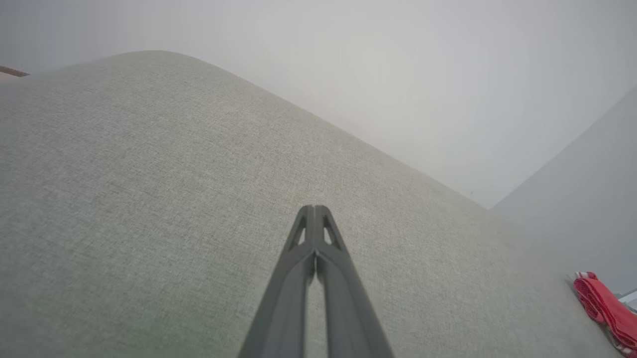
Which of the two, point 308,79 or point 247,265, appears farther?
point 308,79

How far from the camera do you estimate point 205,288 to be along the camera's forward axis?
165mm

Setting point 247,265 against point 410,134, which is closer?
point 247,265

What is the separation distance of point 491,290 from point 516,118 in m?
0.540

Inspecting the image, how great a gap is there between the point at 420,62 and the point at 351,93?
0.591 feet

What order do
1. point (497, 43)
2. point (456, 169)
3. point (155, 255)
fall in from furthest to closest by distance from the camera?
point (456, 169) > point (497, 43) > point (155, 255)

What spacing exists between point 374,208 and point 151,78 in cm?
34.8

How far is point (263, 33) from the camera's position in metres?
0.595

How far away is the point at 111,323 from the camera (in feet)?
0.433

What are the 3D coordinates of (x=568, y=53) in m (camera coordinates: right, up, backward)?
(0.578, 0.264, -0.530)

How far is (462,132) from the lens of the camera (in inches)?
26.38

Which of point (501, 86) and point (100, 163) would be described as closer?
point (100, 163)

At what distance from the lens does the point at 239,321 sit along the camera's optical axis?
0.527 ft

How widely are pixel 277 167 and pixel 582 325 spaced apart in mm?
523

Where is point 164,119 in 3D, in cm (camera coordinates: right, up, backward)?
(-17.3, 5.6, -27.2)

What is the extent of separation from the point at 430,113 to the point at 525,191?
1.362 ft

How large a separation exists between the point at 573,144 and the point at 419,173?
535 millimetres

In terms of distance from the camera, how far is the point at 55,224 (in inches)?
5.93

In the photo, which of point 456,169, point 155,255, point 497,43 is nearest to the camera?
point 155,255

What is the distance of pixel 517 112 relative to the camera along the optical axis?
62.2 centimetres

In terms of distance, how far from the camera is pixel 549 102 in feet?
1.961

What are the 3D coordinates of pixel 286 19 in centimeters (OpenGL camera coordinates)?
(-7.4, 35.3, -57.4)

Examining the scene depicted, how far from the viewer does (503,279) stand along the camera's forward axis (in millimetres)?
321
